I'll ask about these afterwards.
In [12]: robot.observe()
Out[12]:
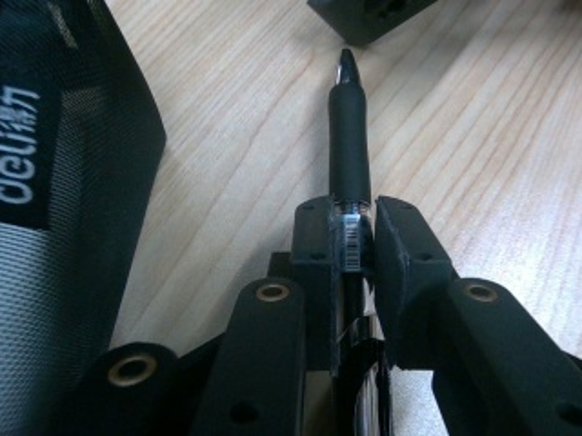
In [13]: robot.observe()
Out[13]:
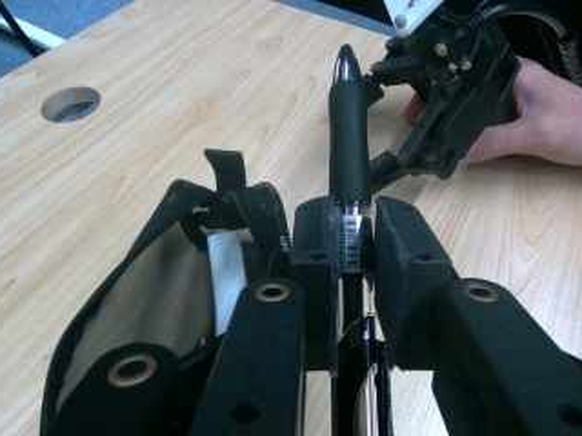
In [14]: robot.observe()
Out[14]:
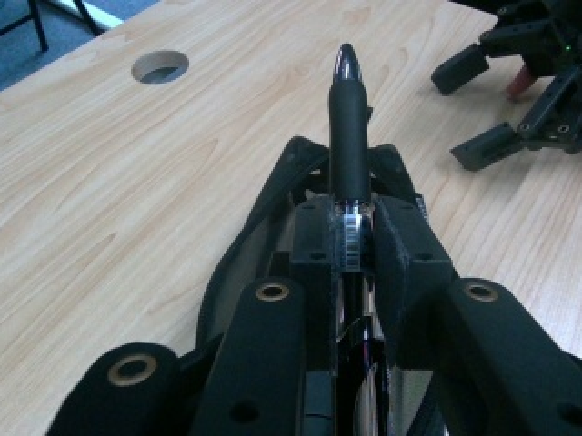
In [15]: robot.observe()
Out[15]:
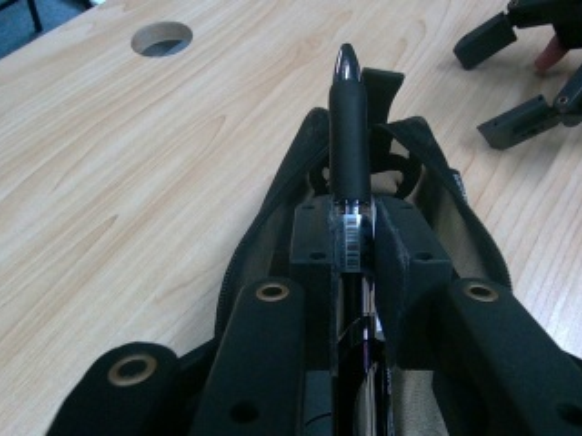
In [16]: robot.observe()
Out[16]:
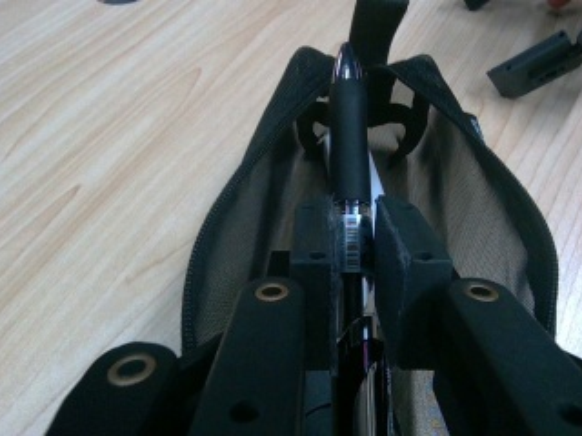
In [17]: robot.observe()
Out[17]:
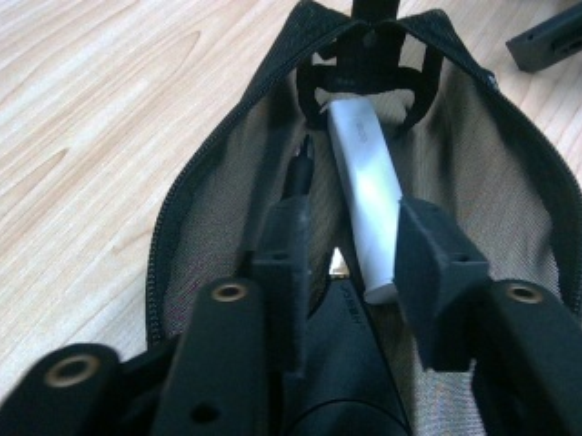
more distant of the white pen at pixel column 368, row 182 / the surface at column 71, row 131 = The surface at column 71, row 131.
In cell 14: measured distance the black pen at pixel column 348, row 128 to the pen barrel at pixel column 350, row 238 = 36 millimeters.
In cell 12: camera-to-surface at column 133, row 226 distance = 114 millimeters.
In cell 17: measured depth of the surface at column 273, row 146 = 179 millimeters.
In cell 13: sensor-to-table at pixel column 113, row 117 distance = 349 millimeters.
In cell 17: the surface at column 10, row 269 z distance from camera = 168 millimeters.
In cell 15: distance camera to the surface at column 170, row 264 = 217 millimeters.
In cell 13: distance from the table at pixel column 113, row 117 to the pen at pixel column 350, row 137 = 294 millimeters.
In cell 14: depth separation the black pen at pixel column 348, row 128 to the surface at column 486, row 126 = 176 millimeters.
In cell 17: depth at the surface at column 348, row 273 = 149 millimeters.
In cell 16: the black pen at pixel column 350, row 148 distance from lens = 112 millimeters.
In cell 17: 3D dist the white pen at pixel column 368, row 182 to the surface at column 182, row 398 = 118 millimeters.
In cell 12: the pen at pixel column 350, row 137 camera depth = 104 millimeters.
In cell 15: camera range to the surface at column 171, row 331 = 197 millimeters.
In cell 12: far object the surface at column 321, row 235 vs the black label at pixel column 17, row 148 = The surface at column 321, row 235.
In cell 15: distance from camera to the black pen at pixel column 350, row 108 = 119 millimeters.
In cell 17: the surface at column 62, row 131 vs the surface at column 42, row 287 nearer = The surface at column 42, row 287.
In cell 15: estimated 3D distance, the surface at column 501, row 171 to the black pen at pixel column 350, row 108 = 166 millimeters.
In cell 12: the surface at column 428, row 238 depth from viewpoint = 79 millimeters.
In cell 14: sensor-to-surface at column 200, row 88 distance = 333 millimeters.
